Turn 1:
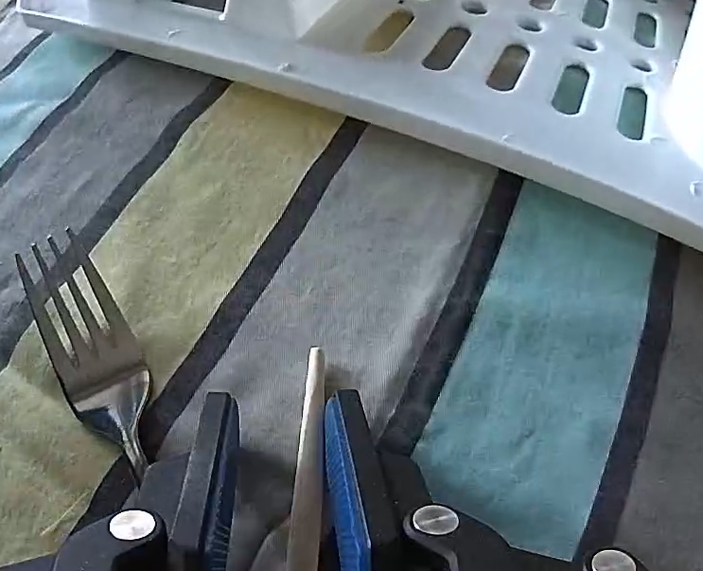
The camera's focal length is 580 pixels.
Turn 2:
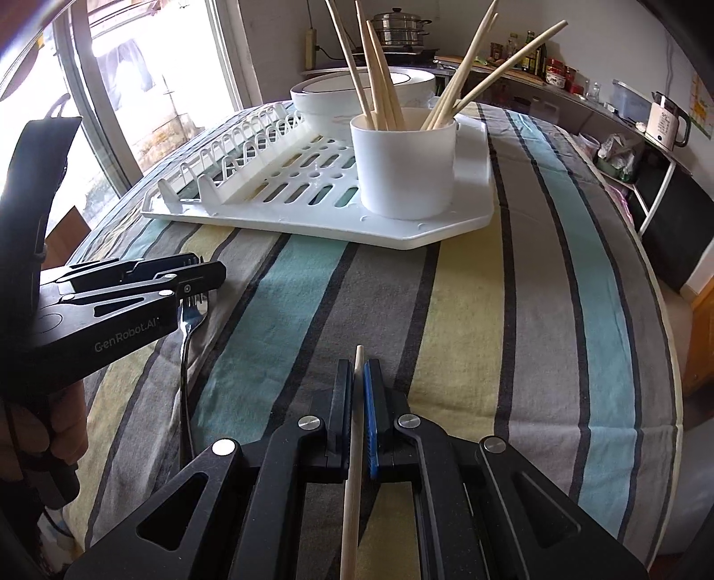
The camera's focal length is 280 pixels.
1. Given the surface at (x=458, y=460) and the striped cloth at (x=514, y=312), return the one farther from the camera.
striped cloth at (x=514, y=312)
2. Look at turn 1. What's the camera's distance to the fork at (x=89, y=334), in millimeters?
138
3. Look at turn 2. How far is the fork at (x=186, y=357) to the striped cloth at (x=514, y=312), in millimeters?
195
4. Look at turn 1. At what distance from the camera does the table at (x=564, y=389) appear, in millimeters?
132
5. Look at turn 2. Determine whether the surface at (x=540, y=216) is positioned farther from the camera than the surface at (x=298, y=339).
yep
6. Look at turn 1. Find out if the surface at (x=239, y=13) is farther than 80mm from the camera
yep
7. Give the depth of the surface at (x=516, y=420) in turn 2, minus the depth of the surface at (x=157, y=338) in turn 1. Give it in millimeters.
-36
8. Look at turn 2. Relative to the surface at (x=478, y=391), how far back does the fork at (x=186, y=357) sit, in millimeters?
25
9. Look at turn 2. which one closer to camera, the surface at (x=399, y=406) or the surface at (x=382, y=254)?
surface at (x=399, y=406)
